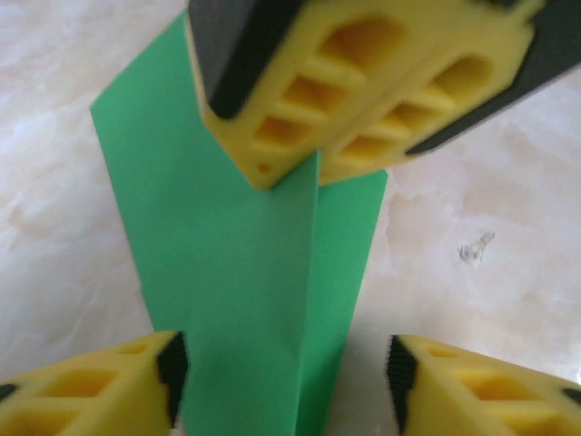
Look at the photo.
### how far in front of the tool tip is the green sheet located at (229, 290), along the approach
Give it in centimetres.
1.1 centimetres

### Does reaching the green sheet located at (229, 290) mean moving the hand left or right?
Left

